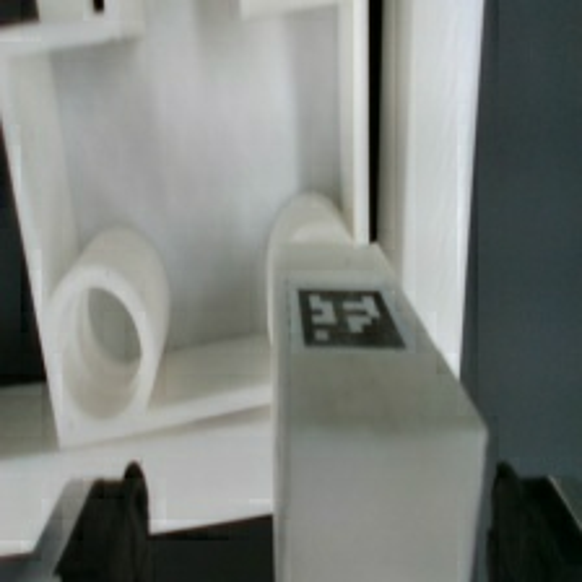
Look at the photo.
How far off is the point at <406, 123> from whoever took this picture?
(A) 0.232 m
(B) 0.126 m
B
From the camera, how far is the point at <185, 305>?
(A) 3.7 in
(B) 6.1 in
B
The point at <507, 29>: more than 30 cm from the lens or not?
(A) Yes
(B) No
B
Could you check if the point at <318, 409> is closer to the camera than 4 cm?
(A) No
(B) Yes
A
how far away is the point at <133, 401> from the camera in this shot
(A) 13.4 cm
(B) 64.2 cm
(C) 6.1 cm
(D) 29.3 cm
A
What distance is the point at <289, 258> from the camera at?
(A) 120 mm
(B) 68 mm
A
